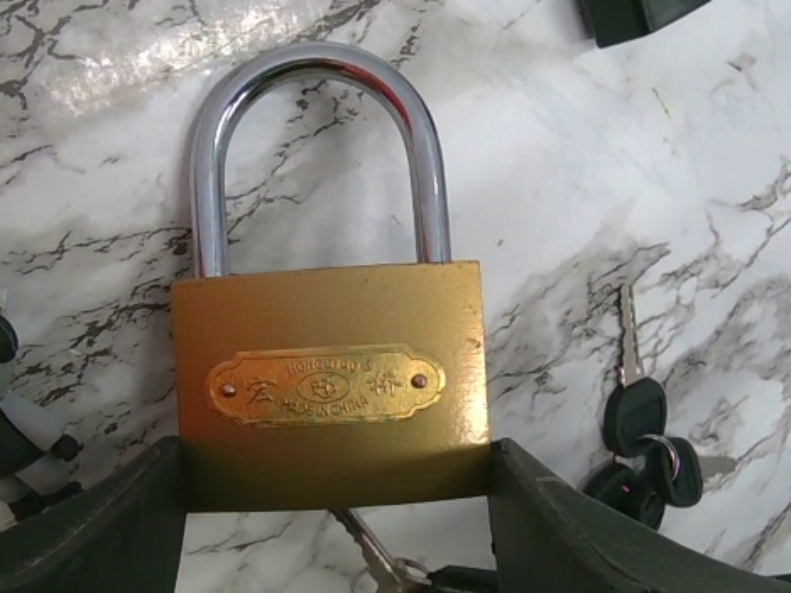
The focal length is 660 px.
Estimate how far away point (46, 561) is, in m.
0.081
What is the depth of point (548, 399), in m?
0.221
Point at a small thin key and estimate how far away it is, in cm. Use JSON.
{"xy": [387, 570], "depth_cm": 16.1}
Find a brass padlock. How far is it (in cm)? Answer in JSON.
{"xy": [332, 387], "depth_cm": 13.5}
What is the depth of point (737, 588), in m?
0.066
